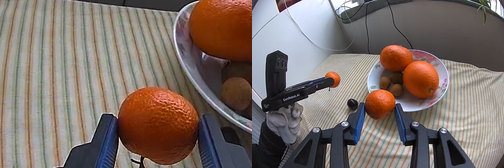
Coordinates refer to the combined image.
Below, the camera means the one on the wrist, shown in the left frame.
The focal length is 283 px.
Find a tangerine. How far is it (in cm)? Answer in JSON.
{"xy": [158, 131], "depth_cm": 10.6}
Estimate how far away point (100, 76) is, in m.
0.22
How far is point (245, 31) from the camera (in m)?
0.21
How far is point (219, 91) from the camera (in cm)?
23.4
